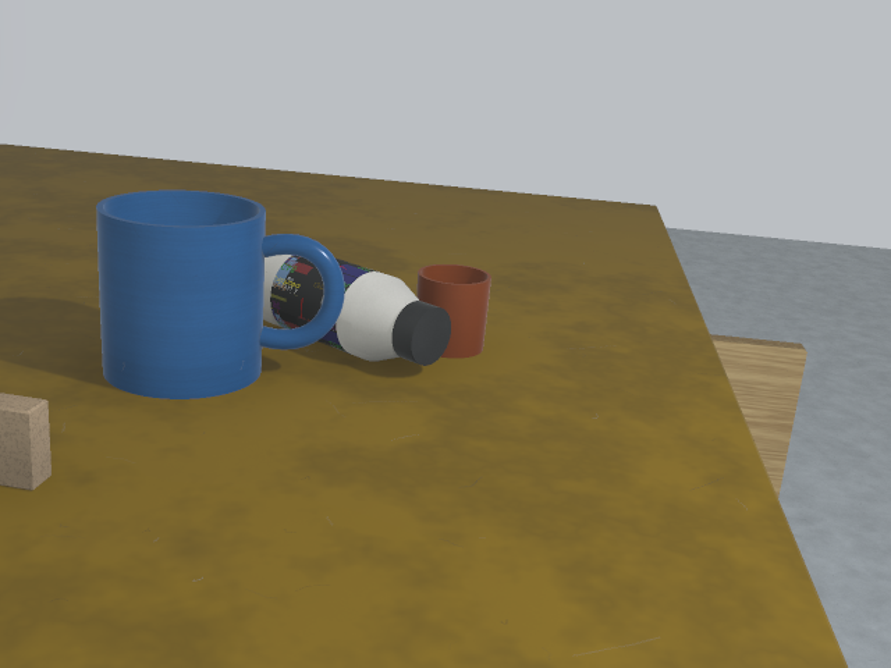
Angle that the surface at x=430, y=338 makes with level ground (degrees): 90
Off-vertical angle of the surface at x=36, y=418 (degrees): 1
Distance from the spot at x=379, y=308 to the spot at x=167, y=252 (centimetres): 11.0
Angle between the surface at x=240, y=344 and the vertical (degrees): 1
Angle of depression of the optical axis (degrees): 19
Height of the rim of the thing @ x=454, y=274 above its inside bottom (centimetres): 3.7
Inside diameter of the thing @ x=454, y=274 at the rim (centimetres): 3.6
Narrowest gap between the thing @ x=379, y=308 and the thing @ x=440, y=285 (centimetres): 0.5
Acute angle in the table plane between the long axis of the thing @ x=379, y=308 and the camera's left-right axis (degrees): 40
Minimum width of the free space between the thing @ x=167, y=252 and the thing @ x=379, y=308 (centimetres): 1.5
